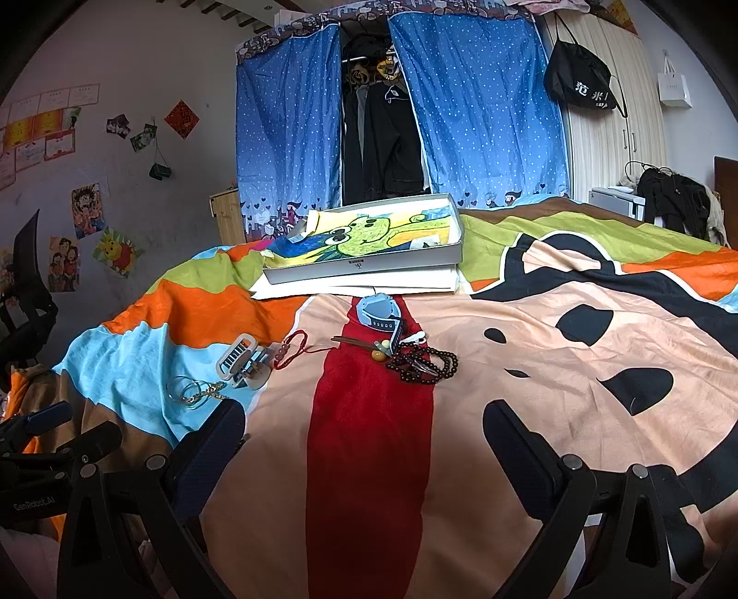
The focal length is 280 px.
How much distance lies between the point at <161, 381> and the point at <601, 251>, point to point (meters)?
0.726 m or so.

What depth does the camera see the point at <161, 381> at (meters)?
That's 0.277 m.

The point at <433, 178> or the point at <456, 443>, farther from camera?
the point at <433, 178>

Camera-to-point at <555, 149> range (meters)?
The point at <555, 149> sits about 0.824 m away.

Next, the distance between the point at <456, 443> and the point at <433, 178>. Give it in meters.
approx 1.155 m

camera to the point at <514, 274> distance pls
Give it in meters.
I'd say 0.411 m.

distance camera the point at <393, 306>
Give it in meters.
I'd estimate 0.402 m.

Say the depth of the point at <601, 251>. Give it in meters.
Close to 0.379 m.

